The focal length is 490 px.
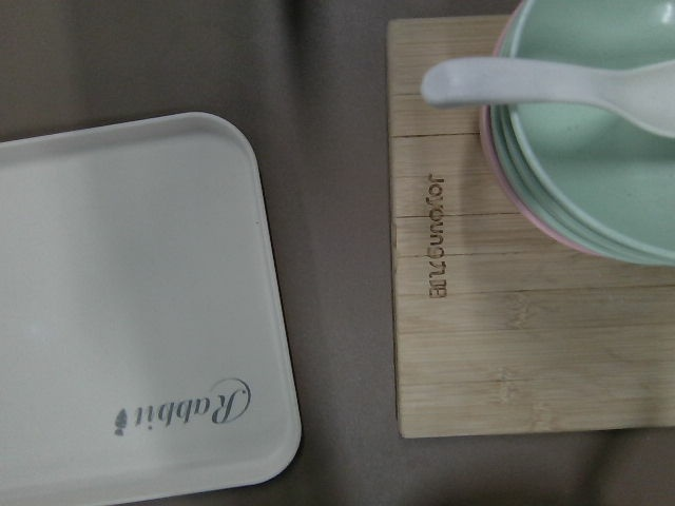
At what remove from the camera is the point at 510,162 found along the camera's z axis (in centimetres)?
19.6

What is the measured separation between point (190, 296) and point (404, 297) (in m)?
0.13

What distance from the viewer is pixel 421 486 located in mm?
308

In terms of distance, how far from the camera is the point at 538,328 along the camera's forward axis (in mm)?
283

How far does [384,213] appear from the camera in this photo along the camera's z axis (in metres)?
0.29

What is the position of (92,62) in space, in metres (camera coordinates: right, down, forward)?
(-0.145, -0.111, 0.285)

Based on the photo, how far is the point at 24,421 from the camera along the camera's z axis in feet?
1.00

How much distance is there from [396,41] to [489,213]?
0.358 ft

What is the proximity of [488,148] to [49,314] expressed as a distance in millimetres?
271

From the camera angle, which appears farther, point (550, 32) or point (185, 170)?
point (185, 170)

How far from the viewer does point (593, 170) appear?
0.22 m

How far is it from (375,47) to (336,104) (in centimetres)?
4.0

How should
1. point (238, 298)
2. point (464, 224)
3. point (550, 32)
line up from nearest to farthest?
point (550, 32), point (464, 224), point (238, 298)

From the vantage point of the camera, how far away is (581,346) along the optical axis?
28.5 centimetres

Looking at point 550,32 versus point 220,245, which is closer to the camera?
point 550,32

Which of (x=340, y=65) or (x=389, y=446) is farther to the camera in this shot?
(x=389, y=446)

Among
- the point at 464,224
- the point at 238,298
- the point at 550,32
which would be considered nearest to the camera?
the point at 550,32

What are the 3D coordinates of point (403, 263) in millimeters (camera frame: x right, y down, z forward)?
(37, 7, 280)

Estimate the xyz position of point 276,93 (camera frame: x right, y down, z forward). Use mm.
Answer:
(-36, -93, 287)

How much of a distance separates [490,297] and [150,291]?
203mm

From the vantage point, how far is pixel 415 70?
270mm

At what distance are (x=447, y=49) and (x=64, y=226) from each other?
0.25 m

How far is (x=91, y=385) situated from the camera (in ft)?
0.99
